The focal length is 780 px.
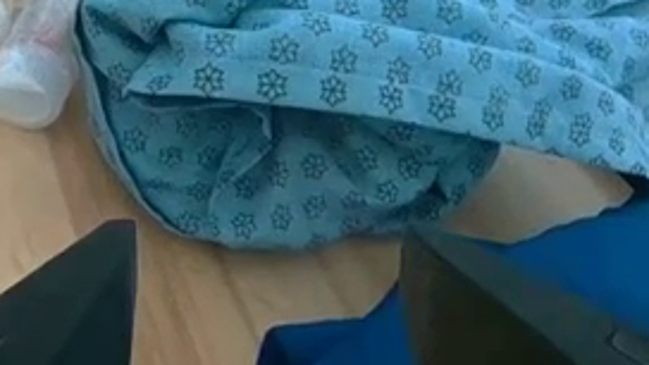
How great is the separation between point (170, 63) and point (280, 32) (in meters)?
0.04

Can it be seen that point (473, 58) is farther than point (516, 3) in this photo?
No

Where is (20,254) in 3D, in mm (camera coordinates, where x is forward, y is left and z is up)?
(264, 107, -25)

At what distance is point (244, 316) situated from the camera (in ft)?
0.92

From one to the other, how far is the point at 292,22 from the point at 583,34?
5.16 inches

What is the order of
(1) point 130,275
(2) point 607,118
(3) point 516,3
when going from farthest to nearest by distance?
(3) point 516,3, (2) point 607,118, (1) point 130,275

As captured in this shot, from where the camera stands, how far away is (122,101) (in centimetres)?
26.3

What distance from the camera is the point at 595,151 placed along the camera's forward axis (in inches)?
11.22

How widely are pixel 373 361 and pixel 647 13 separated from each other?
194 millimetres

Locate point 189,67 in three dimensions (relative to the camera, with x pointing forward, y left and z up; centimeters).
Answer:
(22.9, 4.1, 3.4)

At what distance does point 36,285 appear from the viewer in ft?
0.27

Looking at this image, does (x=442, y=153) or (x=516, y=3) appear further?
(x=516, y=3)

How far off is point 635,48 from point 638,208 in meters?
0.06

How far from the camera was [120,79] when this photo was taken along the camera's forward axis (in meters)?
0.25

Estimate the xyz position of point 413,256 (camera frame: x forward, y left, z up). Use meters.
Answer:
(0.104, -0.011, -0.009)

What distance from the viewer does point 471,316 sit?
88mm

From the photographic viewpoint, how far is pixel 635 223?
0.29m

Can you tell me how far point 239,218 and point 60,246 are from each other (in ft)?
0.21

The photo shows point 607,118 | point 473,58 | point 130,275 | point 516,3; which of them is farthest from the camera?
point 516,3

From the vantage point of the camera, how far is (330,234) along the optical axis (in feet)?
0.96

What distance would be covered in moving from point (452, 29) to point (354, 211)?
7.3 centimetres

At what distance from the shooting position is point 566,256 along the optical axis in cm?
26.7

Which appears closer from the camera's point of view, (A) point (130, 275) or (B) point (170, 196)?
(A) point (130, 275)
